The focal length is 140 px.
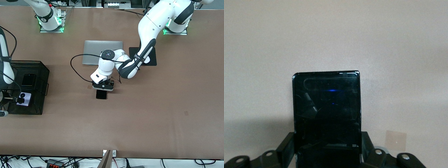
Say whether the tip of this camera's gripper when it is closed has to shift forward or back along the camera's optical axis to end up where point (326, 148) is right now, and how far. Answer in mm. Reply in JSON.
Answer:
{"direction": "back", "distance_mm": 21}

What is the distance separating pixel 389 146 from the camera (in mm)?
178

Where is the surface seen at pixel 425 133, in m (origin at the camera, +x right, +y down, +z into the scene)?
(0.123, 0.066, 0.187)

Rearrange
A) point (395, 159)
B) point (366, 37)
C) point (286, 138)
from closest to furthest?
point (395, 159) < point (286, 138) < point (366, 37)

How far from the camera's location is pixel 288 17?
182 millimetres

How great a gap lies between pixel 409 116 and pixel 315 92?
0.444 feet

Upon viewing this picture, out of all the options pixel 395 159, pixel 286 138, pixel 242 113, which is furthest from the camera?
pixel 242 113

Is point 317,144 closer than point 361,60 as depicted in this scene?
Yes

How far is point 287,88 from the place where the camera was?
0.170 meters

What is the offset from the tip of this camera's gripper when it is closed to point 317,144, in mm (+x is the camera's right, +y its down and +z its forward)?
(-10, 0, -21)

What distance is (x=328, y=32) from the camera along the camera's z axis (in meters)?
0.187

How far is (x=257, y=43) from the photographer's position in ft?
0.565

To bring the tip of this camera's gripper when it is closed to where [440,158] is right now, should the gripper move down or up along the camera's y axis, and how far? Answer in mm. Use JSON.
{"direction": "down", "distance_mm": 38}

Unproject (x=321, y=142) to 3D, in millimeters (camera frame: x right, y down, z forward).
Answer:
(-16, 61, 144)

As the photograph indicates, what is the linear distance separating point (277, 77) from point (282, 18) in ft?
0.264

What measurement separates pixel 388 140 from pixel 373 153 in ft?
0.273

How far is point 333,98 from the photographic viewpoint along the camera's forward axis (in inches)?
5.65

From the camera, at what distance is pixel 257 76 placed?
167 mm

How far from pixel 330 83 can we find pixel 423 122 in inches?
5.75

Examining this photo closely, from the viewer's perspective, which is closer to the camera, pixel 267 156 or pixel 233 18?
pixel 267 156

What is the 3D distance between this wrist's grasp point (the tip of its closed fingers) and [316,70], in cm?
8.5

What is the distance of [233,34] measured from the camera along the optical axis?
170mm

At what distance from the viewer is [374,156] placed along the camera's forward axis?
10.4 cm

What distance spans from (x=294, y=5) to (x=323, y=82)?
0.403ft

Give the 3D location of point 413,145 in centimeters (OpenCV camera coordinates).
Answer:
(10.4, 8.1, 18.3)

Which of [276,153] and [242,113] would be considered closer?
[276,153]

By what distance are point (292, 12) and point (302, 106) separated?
130 millimetres
